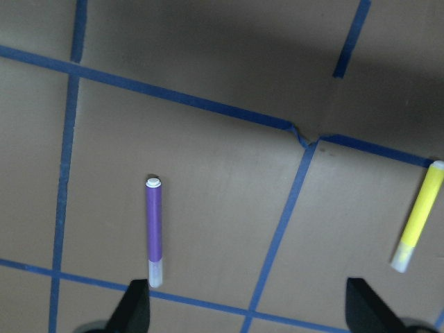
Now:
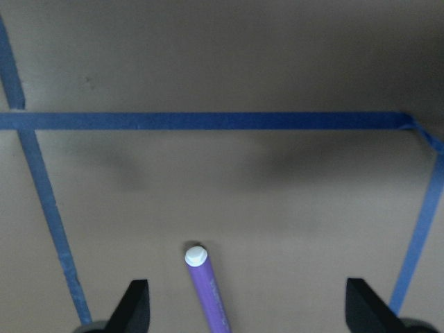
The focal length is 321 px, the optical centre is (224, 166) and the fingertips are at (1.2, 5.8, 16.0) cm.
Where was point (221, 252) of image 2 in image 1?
[169, 187]
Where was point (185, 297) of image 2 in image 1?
[137, 215]
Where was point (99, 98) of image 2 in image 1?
[126, 68]
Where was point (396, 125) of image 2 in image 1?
[284, 128]
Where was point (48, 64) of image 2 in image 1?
[103, 42]
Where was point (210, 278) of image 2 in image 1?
[158, 201]
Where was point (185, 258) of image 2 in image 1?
[146, 182]
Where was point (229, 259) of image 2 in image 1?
[173, 192]
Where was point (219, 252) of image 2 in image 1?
[168, 186]
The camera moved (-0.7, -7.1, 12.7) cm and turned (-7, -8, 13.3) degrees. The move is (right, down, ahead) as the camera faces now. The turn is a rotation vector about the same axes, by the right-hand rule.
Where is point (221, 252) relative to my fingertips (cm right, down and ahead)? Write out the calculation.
Match in image 1: (169, 187)
Lens distortion: small
Without the rotation = (169, 187) rotated by (7, 8, -13.3) degrees = (216, 155)
Shift in y = 155 - 252 = -97 px
Pixels from centre = 155 - 166 = -11 px
Depth = (focal length * move down - pixels from centre * move ahead) / shift = (321 * (-7.1) - (-11) * 12.7) / (-97) = (-2279.1 - (-139.7)) / (-97) = -2139.4 / (-97) = 22.1 cm
Right of the camera = (x - centre x) * depth / focal length = (221 - 224) * 22.1 / 321 = -0.2 cm
Down from the camera = (y - centre y) * depth / focal length = (252 - 166) * 22.1 / 321 = 5.9 cm
From the fingertips = (right, down, depth) - fingertips = (-0.2, 5.9, 22.1) - (1.2, 5.8, 16.0) = (-1.4, 0.1, 6.1) cm
Would the fingertips close on that exact spot? no
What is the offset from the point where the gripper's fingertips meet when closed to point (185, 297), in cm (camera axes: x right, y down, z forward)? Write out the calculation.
Match in image 1: (137, 215)
Lens distortion: small
Without the rotation = (137, 215) rotated by (7, 8, -13.3) degrees = (193, 188)
Shift in y = 188 - 297 = -109 px
Pixels from centre = 188 - 166 = 22 px
Depth = (focal length * move down - pixels from centre * move ahead) / shift = (321 * (-7.1) - 22 * 12.7) / (-109) = (-2279.1 - 279.4) / (-109) = -2558.5 / (-109) = 23.5 cm
Right of the camera = (x - centre x) * depth / focal length = (185 - 224) * 23.5 / 321 = -2.9 cm
Down from the camera = (y - centre y) * depth / focal length = (297 - 166) * 23.5 / 321 = 9.6 cm
From the fingertips = (right, down, depth) - fingertips = (-2.9, 9.6, 23.5) - (1.2, 5.8, 16.0) = (-4.1, 3.8, 7.5) cm
Would the fingertips close on that exact spot? no
